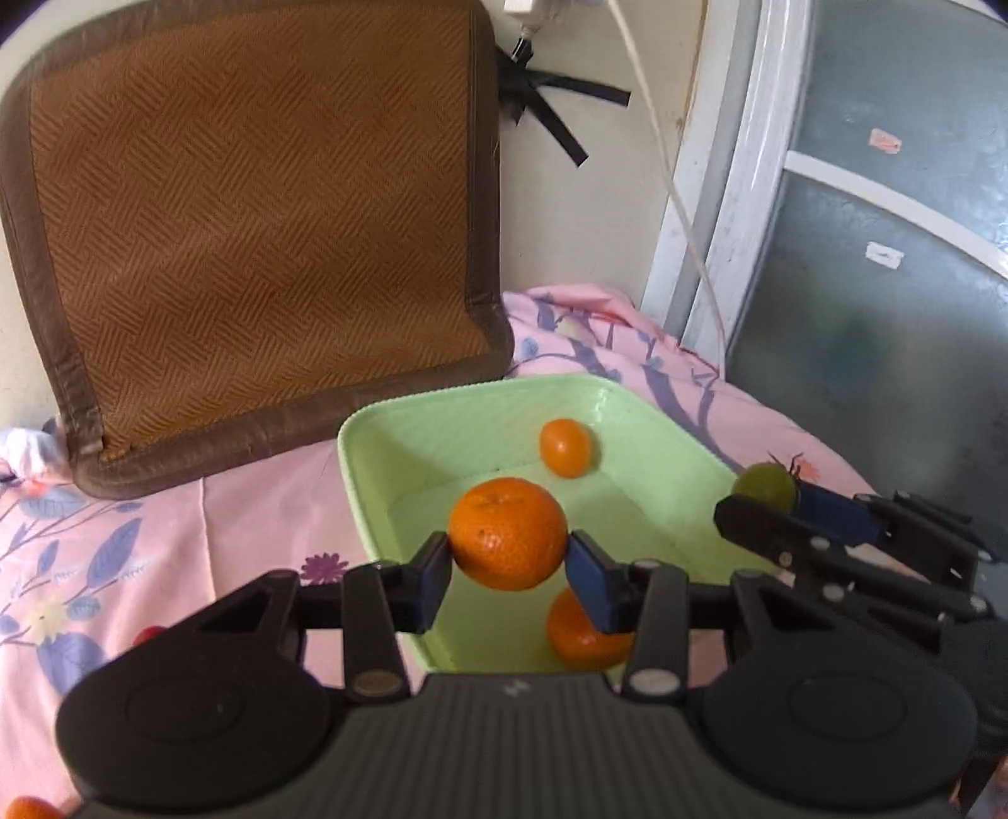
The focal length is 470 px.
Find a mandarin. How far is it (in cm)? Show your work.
Pixel: (508, 533)
Endpoints: (448, 534), (567, 534)
Apparent size = 567 - 448 = 119 px
Actual size ≈ 3.6 cm
Distance from the camera = focal length · actual size / apparent size = 470 · 3.6 / 119 = 14.2 cm
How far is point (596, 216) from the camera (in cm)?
45.6
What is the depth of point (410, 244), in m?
0.333
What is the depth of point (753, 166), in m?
0.406
